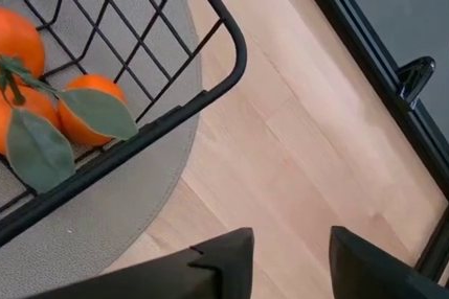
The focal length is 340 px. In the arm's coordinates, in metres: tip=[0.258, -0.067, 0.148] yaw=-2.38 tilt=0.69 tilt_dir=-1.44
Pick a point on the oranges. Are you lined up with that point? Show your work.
Oranges: at (4, 42)
Where the gripper would land if lowered straight down: (171, 251)
Offset right in the picture: about -0.115 m
Offset up in the picture: about 0.122 m
Picture right, in the arm's axes = (cos(yaw), sin(yaw)) = (cos(-2.38), sin(-2.38)) = (-0.724, -0.690)
Picture up, in the arm's axes = (-sin(yaw), cos(yaw)) = (0.690, -0.724)
Move = offset right * picture right + offset up * picture up = -0.115 * (-0.724, -0.690) + 0.122 * (0.690, -0.724) = (0.167, -0.009) m
New position = tip + move = (0.258, -0.067) + (0.167, -0.009) = (0.425, -0.076) m
Length of the move = sqrt(0.167^2 + (-0.009)^2) = 0.167 m
Lined up (within 0.02 m)? 0.167 >= 0.02, so no
